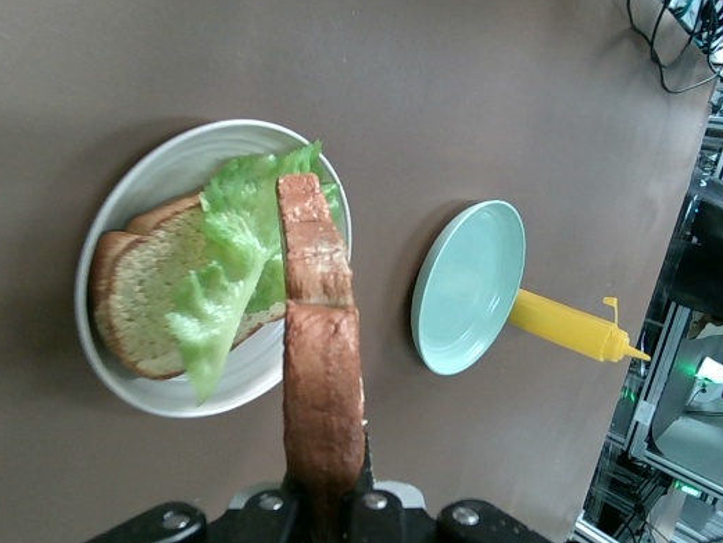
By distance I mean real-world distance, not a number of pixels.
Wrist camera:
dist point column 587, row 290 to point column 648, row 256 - 33cm
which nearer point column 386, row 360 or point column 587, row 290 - Point column 386, row 360
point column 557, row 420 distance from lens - 102cm
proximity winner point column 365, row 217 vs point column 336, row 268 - Point column 336, row 268
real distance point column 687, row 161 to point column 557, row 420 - 64cm
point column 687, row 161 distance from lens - 115cm
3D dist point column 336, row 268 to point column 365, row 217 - 31cm
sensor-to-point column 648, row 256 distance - 115cm
